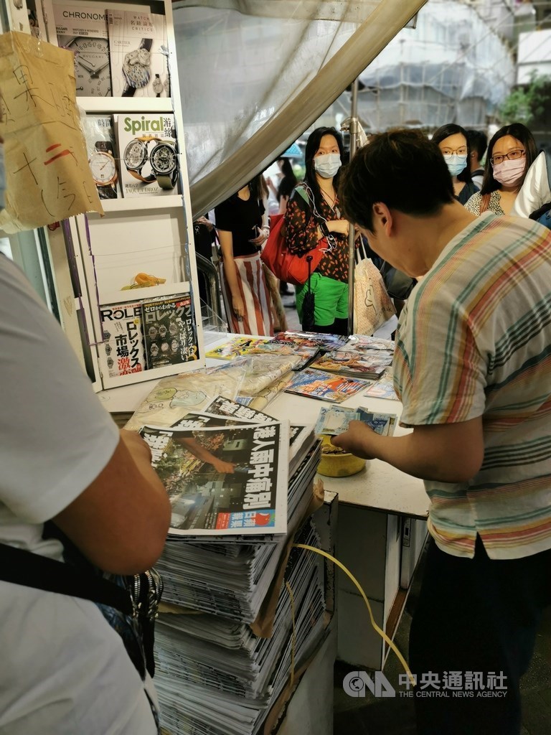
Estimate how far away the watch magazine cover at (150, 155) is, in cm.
166.9
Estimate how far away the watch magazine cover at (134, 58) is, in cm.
160.4
